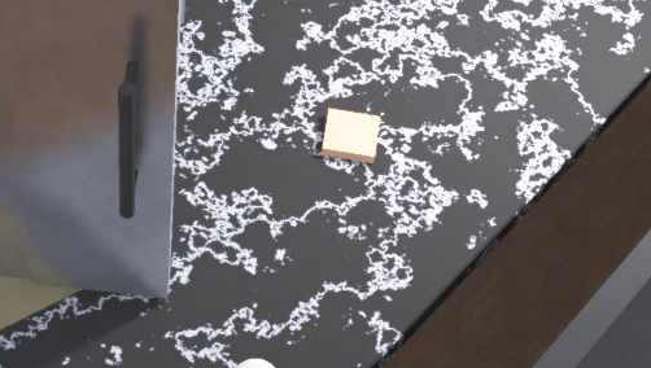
Q1. 2.7 m: is the tile at (350, 135) farther than that from the camera?
A) Yes B) No
A1. B) No

Q2. Depth reading at point (317, 60)?
A) 1.3 m B) 3.8 m C) 2.3 m D) 6.3 m
A2. A) 1.3 m

Q3. please estimate depth for point (92, 228)
A) 2.1 m B) 0.6 m C) 1.1 m
A3. C) 1.1 m

Q4. Could you work out the distance between point (317, 60) and the tile at (350, 135) (m)? Round it.
A4. 0.1 m

Q5. Which lies at the greater depth: point (35, 183) or point (409, 266)?
A) point (35, 183) B) point (409, 266)
A5. B) point (409, 266)

Q6. depth from camera for point (354, 148)
A) 0.6 m B) 0.9 m C) 0.4 m D) 1.3 m
A6. D) 1.3 m

Q7. From where the camera stands, is point (534, 338) or point (39, 262) closer?
A) point (39, 262) B) point (534, 338)
A7. A) point (39, 262)

Q8. What's the length of the vector from point (409, 266) to point (35, 183)?
A) 0.3 m B) 0.9 m C) 0.5 m
A8. A) 0.3 m

